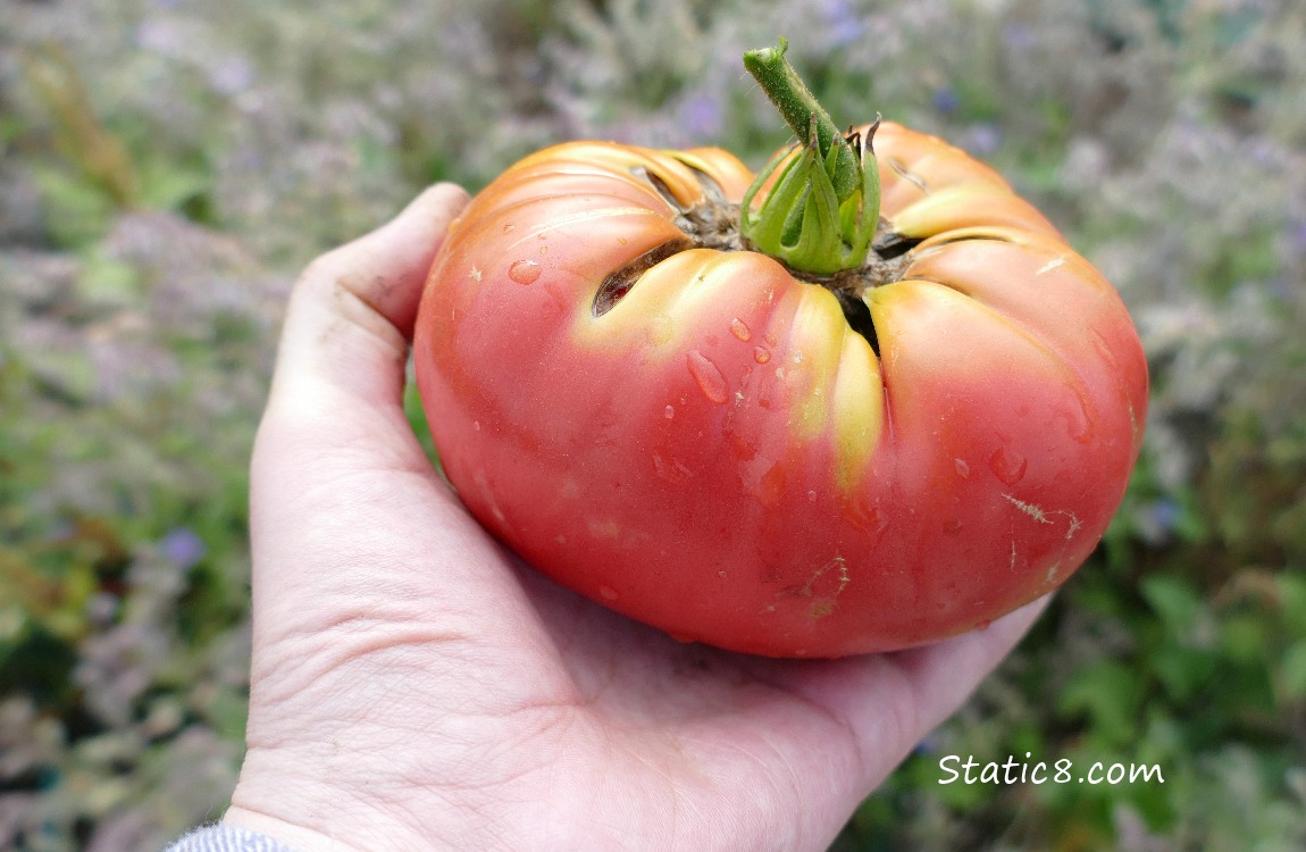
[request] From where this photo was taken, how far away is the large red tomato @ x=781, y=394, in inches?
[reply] 8.6 inches.
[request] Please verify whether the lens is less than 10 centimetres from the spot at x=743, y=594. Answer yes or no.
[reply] No.
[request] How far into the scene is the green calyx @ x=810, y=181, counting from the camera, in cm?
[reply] 23.2 centimetres.
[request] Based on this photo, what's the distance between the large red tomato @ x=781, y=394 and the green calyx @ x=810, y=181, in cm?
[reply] 3.8 centimetres.
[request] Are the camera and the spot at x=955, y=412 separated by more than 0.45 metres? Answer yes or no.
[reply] No.
